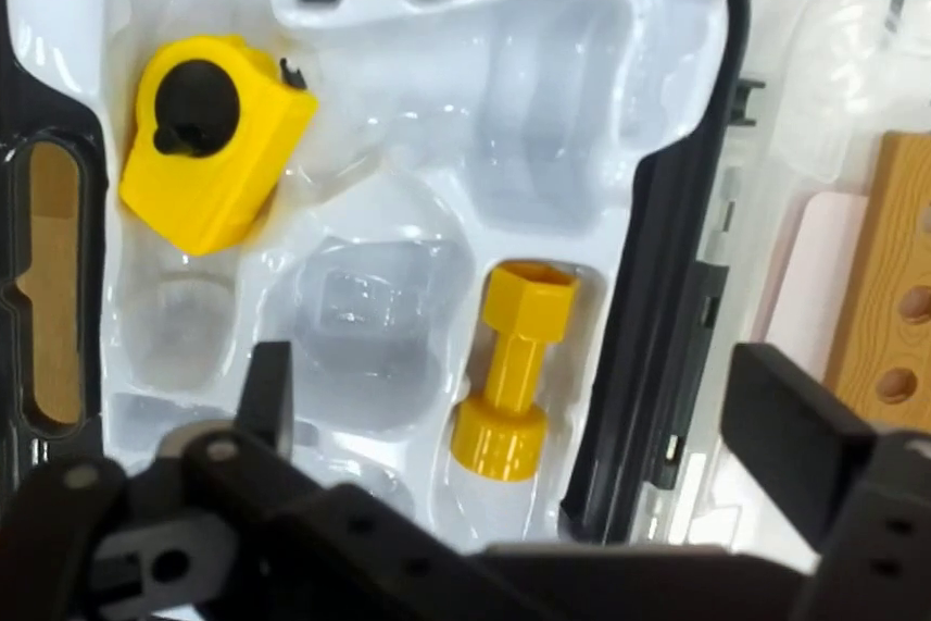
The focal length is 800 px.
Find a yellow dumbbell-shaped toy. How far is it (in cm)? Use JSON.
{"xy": [501, 421], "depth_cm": 24.5}
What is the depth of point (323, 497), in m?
0.097
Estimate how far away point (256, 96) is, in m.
0.232
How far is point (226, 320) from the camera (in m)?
0.260
